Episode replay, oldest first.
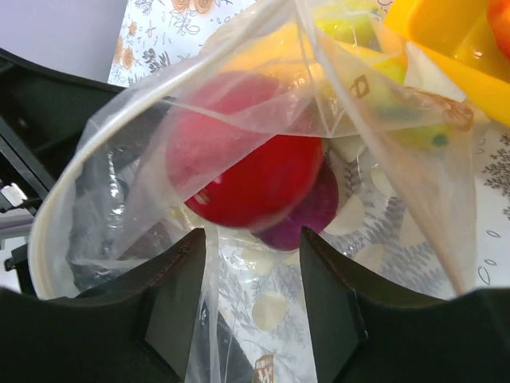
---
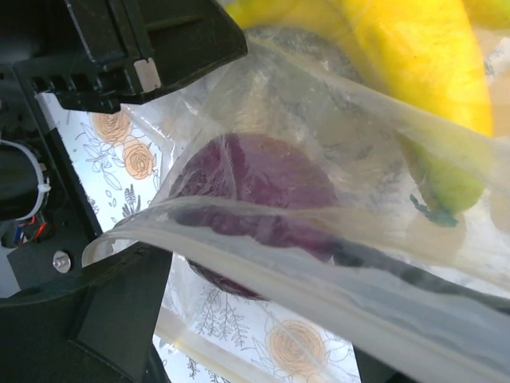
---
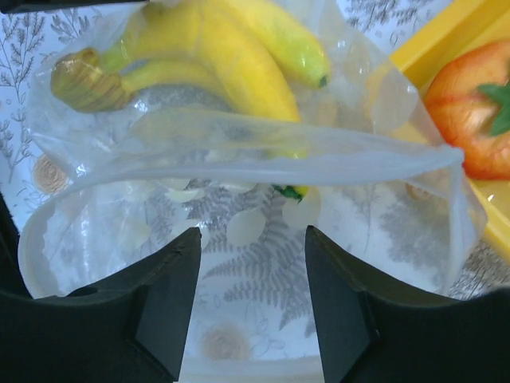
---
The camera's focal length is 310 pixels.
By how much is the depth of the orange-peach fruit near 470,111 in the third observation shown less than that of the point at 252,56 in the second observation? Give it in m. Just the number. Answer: 0.038
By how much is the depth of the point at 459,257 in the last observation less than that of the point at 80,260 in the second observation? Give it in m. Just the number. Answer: 0.067
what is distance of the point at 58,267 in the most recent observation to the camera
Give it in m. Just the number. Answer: 0.262
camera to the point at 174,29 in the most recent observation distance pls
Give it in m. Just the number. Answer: 0.183
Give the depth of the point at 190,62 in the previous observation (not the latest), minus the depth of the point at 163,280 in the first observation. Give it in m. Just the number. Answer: 0.053
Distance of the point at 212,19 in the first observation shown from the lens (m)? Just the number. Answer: 0.301
